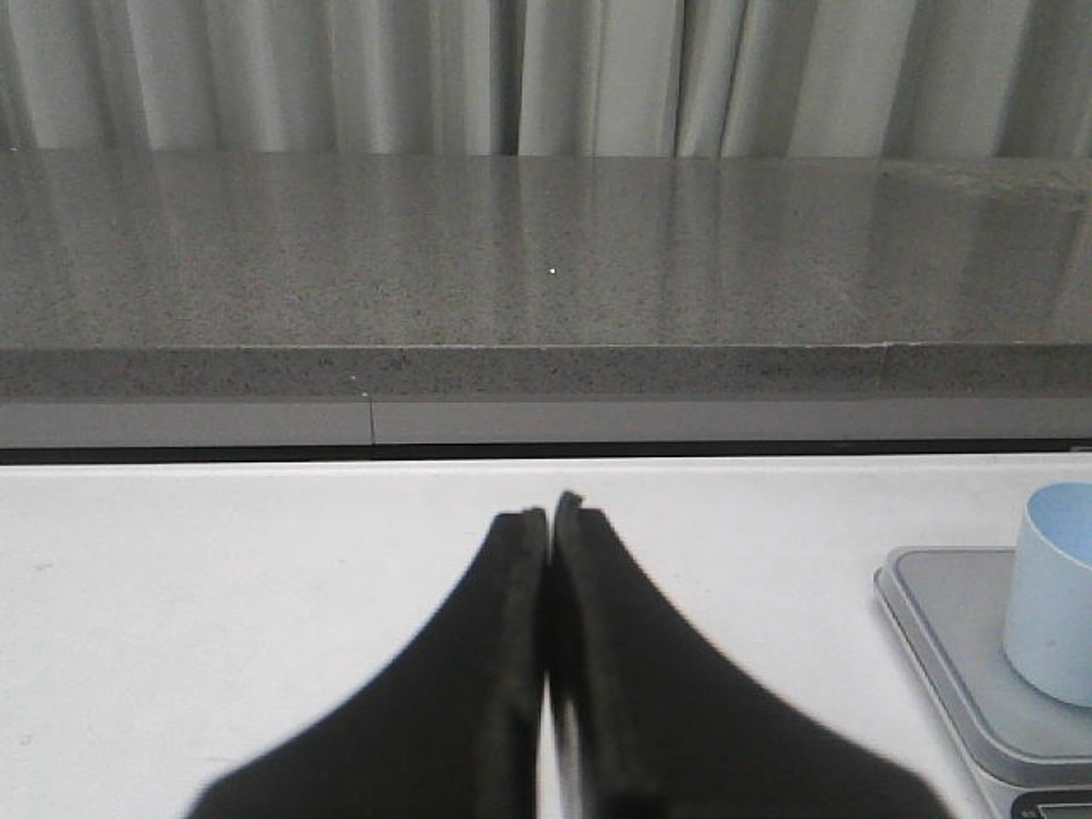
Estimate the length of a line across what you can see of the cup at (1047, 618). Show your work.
Physical size ≈ 9.5 cm
Endpoints: (1047, 485), (1047, 693)
Size in pixels = 693 - 485 = 208 px
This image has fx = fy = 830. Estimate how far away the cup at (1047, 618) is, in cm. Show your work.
Depth = focal length × physical size / size in pixels = 830 × 9.5 / 208 = 37.9 cm
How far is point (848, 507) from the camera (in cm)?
58.5
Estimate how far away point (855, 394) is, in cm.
61.6
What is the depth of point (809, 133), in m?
1.212
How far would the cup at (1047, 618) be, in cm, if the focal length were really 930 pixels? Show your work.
Depth = focal length × physical size / size in pixels = 930 × 9.5 / 208 = 42.5 cm
